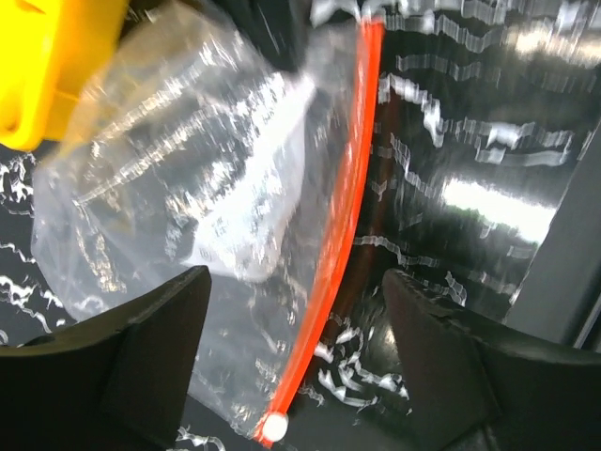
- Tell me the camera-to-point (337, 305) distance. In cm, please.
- ~23.9 cm
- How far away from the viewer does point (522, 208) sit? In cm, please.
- ~19.9 cm
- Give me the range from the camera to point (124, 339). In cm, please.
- ~7.7 cm
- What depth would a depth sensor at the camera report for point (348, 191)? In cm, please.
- ~21.5 cm
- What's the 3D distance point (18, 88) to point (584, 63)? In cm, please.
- ~35.2 cm
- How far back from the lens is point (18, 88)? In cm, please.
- ~25.4 cm
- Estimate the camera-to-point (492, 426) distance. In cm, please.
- ~6.5 cm
